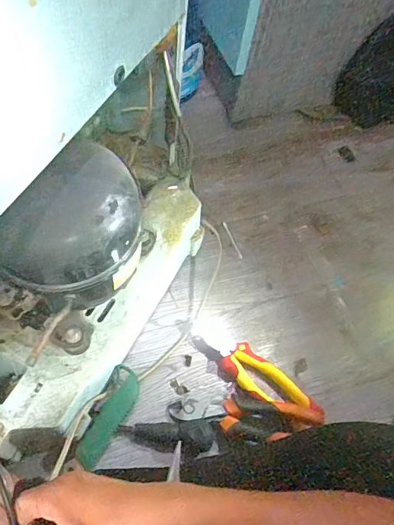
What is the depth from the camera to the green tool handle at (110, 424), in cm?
54.9
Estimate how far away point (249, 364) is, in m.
0.573
